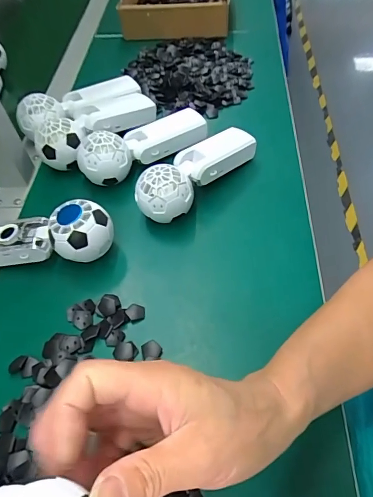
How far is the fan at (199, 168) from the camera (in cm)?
45.0
